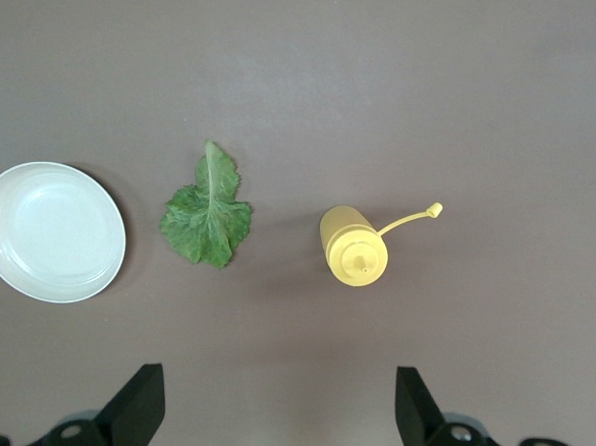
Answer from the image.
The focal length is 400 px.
Q1. To nest the lettuce leaf onto the yellow mustard bottle seen at (356, 246), which horizontal direction must the lettuce leaf move as the camera sees it: left or right?
(A) right (B) left
A1. (A)

Q2. Would a robot that believes the yellow mustard bottle seen at (356, 246) is further right than the lettuce leaf in this view be mistaken?
(A) yes (B) no
A2. (B)

